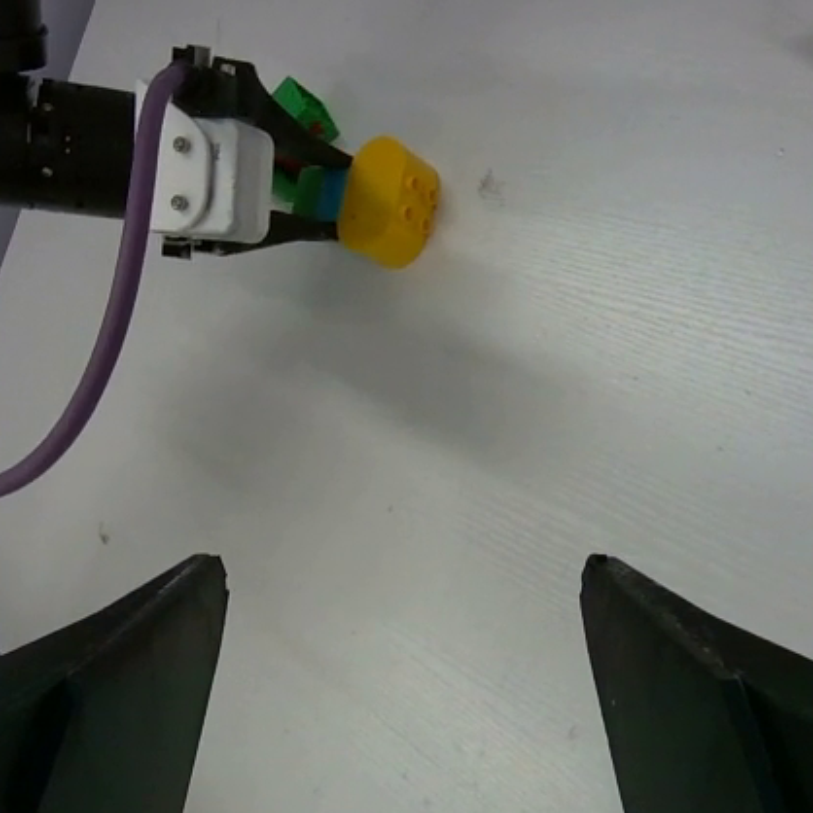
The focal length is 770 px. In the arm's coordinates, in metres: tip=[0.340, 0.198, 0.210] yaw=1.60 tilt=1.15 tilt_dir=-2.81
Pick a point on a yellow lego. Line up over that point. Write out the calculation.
Yellow lego: pixel (391, 199)
Spot straight below the gripper: (681, 597)
Offset right in the picture ≈ -0.123 m
Offset up in the picture ≈ 0.207 m
Picture right, in the arm's axes = (cos(yaw), sin(yaw)) = (cos(1.60), sin(1.60)) = (-0.029, 1.000)
Picture up, in the arm's axes = (-sin(yaw), cos(yaw)) = (-1.000, -0.029)
Move = offset right * picture right + offset up * picture up = -0.123 * (-0.029, 1.000) + 0.207 * (-1.000, -0.029) = (-0.203, -0.129) m
New position = tip + move = (0.340, 0.198) + (-0.203, -0.129) = (0.137, 0.069) m
Distance to move = sqrt((-0.203)^2 + (-0.129)^2) = 0.241 m
Lined up already (within 0.02 m)? 0.241 >= 0.02, so no
